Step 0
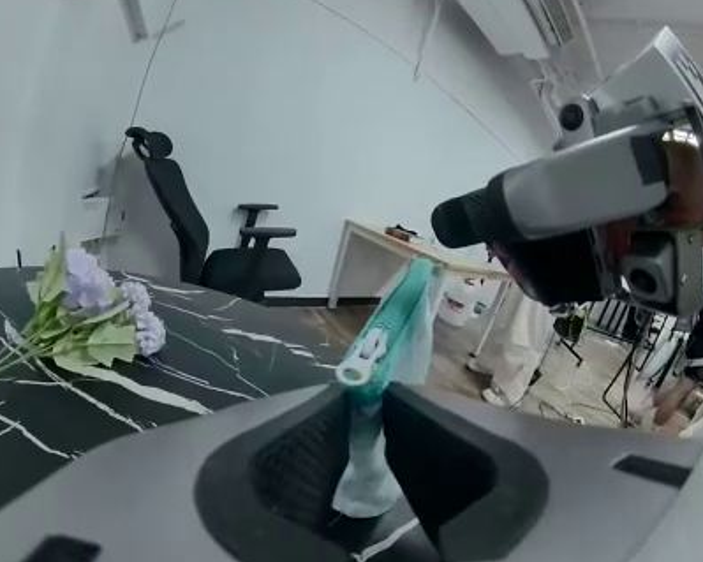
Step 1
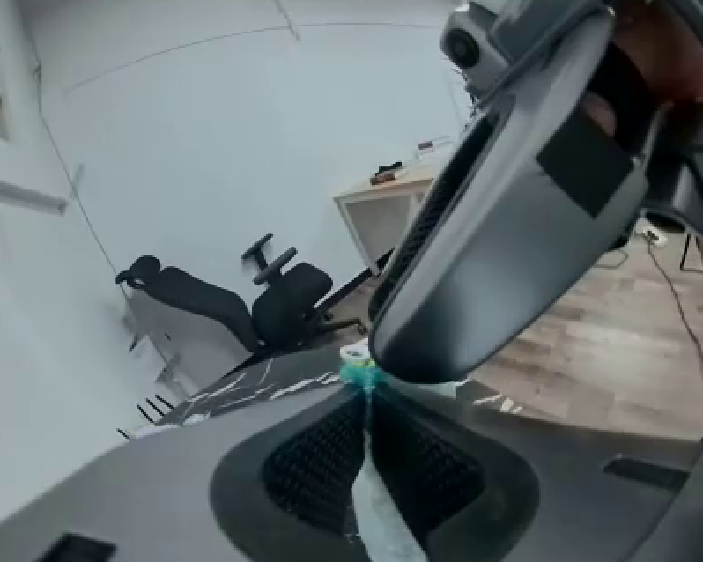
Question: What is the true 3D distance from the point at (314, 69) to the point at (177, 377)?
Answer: Approximately 2.27 metres.

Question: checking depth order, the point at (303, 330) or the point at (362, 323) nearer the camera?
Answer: The point at (303, 330).

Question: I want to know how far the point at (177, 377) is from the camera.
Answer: Approximately 1.32 metres.

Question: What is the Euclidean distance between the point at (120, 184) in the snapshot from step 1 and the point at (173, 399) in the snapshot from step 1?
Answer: Approximately 1.18 metres.

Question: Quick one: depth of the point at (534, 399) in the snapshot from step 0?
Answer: Approximately 1.70 metres.

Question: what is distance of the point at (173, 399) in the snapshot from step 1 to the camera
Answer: Approximately 1.17 metres.

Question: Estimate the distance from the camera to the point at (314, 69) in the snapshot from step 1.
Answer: Approximately 1.64 metres.

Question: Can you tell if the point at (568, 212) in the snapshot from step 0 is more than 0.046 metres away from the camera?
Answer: Yep.

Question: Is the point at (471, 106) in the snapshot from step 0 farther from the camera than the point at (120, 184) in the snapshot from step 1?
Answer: Yep.

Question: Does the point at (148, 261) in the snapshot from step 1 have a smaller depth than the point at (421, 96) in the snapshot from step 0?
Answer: Yep.

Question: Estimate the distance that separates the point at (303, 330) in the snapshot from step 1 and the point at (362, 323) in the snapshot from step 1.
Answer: Approximately 0.44 metres.

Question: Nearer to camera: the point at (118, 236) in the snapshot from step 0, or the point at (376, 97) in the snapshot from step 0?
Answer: The point at (118, 236) in the snapshot from step 0.

